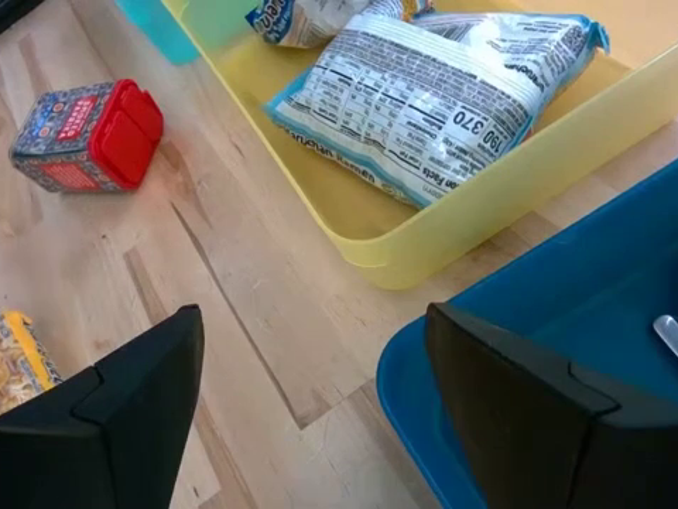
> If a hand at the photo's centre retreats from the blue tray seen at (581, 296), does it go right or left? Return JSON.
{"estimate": "left"}
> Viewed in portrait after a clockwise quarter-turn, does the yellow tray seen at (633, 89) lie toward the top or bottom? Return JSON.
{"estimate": "bottom"}
